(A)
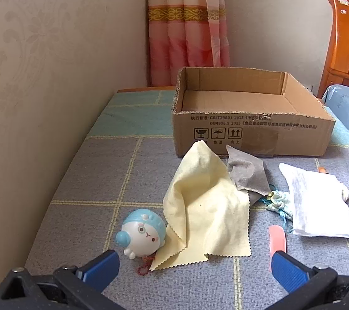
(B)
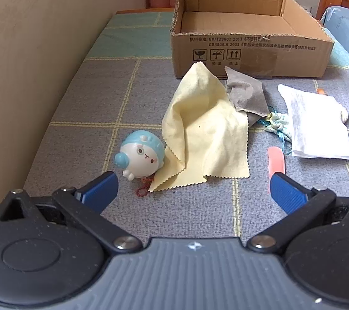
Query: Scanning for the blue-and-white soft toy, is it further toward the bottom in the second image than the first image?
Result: No.
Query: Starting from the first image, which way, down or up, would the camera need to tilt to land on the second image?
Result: Down.
